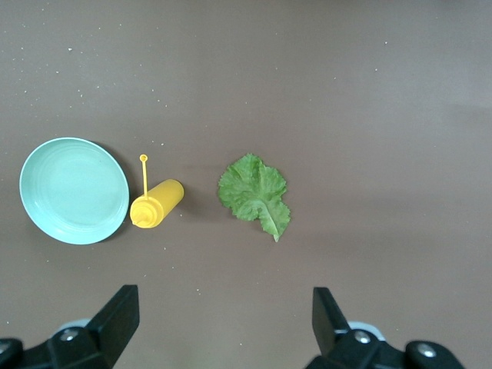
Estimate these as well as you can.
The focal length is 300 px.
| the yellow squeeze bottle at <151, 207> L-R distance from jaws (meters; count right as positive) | -0.121 |
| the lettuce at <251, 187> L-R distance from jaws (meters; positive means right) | 0.021 |
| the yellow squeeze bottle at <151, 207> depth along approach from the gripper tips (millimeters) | 250 |
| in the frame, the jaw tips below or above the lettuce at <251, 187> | below |
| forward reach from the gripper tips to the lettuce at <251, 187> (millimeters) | 386 |
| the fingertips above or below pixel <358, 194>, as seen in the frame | below |
